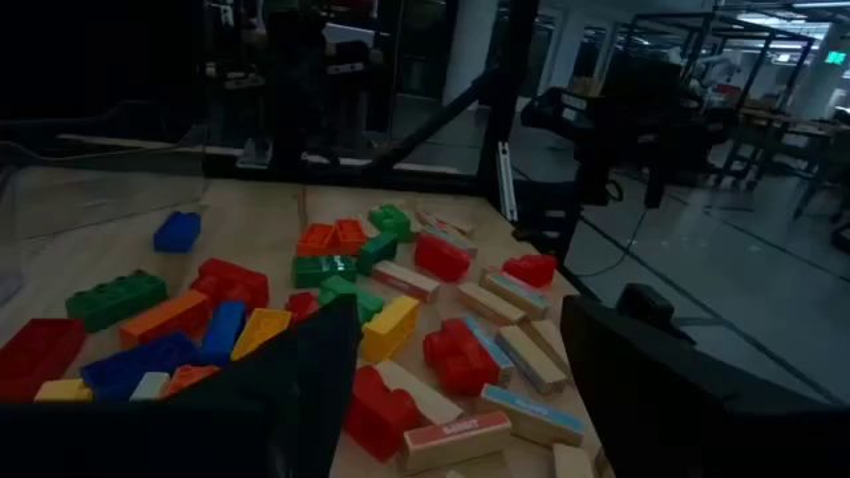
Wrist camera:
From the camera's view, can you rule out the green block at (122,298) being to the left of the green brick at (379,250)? no
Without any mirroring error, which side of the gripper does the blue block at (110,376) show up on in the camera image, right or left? left
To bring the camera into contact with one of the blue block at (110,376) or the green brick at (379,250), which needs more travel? the green brick
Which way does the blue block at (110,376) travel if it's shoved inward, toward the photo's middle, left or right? right
